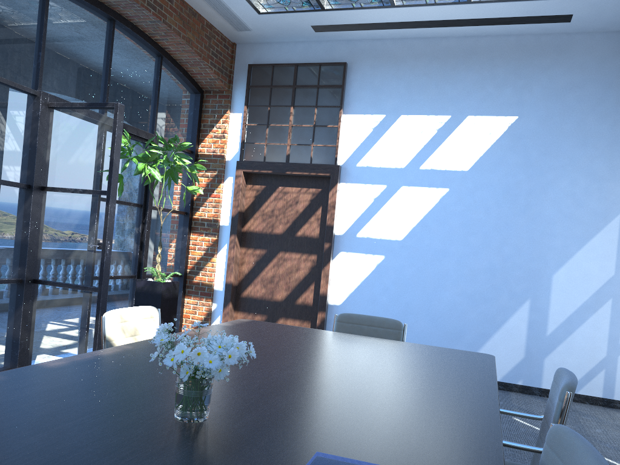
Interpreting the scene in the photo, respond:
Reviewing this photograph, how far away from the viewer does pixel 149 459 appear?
4.51ft

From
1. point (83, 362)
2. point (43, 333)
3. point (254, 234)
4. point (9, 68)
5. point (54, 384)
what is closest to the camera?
point (54, 384)

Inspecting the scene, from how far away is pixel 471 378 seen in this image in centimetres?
269

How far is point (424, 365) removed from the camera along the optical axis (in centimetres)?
292

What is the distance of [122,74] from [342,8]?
2.49 meters

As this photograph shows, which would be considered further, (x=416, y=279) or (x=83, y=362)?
(x=416, y=279)

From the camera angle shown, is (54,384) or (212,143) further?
(212,143)

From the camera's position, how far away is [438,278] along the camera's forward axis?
6.27 metres

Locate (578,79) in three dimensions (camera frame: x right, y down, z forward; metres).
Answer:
(2.92, -1.90, 5.84)

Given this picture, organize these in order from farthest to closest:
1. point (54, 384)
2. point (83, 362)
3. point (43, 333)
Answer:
point (43, 333) > point (83, 362) > point (54, 384)

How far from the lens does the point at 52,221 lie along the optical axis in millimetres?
4779

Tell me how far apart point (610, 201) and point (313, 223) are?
3349 millimetres

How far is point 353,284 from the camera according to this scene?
21.6 feet

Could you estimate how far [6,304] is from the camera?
4.64m

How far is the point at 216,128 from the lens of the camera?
7158 millimetres

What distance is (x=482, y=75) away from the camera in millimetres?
6159

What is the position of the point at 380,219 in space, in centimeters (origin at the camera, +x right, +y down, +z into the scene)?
(85, -42, 650)

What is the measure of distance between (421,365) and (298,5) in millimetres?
4498

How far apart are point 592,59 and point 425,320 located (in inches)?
133

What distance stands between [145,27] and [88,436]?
537cm

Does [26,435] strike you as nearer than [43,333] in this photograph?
Yes

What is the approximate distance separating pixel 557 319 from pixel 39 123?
5.53 metres

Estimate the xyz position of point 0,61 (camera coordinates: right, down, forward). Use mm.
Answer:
(-2523, -1571, 4380)
